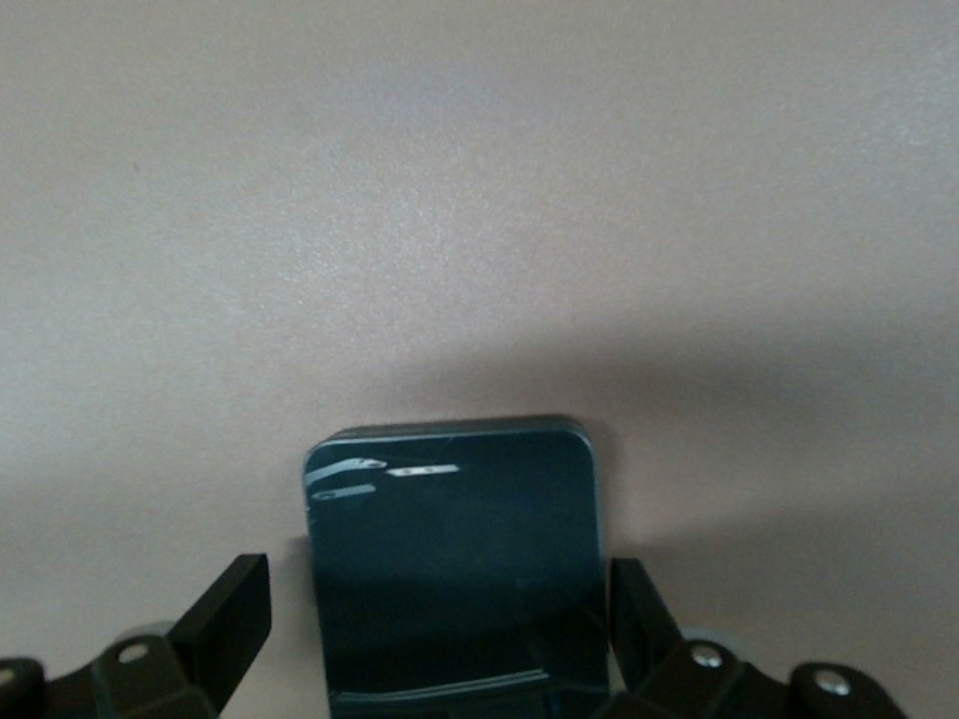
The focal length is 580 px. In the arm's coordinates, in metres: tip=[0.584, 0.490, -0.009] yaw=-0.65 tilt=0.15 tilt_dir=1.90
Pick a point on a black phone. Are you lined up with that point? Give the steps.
Black phone: pixel (459, 569)
Going straight down, the gripper lands at: (445, 572)
Offset right in the picture ≈ 0.008 m
Offset up in the picture ≈ 0.008 m
Picture right, in the arm's axes = (cos(yaw), sin(yaw)) = (cos(-0.65), sin(-0.65)) = (0.796, -0.605)
Picture up, in the arm's axes = (-sin(yaw), cos(yaw)) = (0.605, 0.796)
Move = offset right × picture right + offset up × picture up = 0.008 × (0.796, -0.605) + 0.008 × (0.605, 0.796) = (0.011, 0.002) m
Target = tip + move = (0.584, 0.490) + (0.011, 0.002) = (0.595, 0.492) m
Length of the move = √(0.011² + 0.002²) = 0.011 m
Lined up (within 0.02 m)? 0.011 < 0.02, so yes
